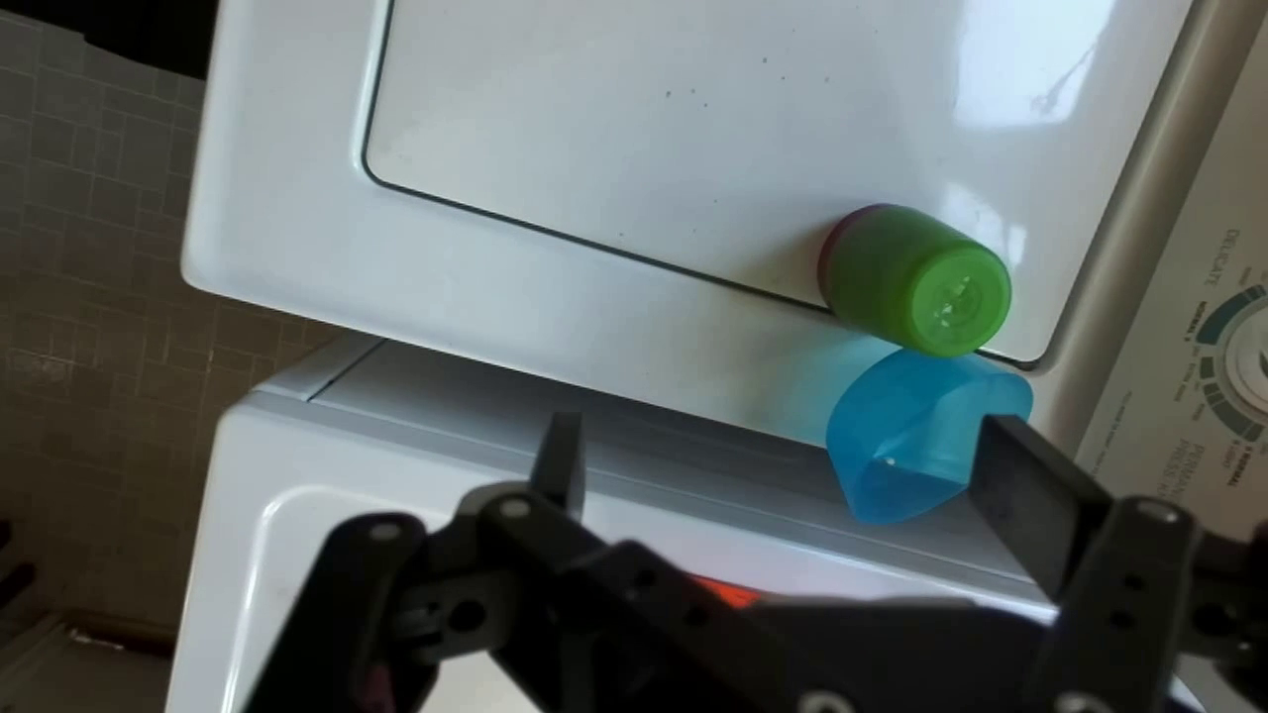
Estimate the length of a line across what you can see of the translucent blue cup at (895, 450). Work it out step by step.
True size ≈ 10.4 cm
Endpoints: (849, 504), (976, 357)
Apparent size = √((976 - 849)² + (504 - 357)²) = 194 px
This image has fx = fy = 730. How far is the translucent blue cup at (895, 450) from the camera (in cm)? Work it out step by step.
Distance = focal length × true size / apparent size = 730 × 10.4 / 194 = 39.1 cm
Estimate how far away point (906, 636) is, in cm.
9.0
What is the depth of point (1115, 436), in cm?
43.5
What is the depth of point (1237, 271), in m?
0.396
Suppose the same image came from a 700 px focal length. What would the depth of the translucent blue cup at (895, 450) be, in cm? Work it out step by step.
Distance = focal length × true size / apparent size = 700 × 10.4 / 194 = 37.5 cm
